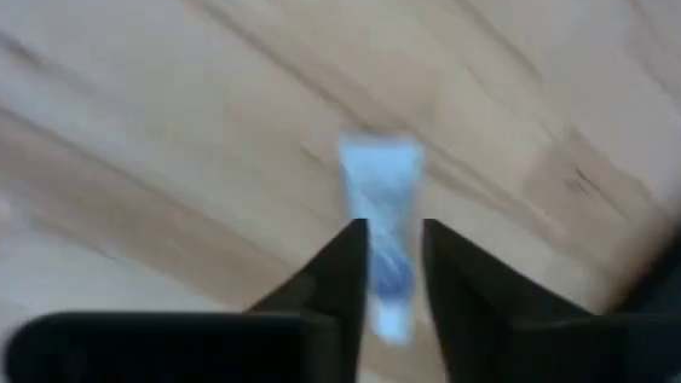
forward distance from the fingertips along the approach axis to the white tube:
7.9 cm
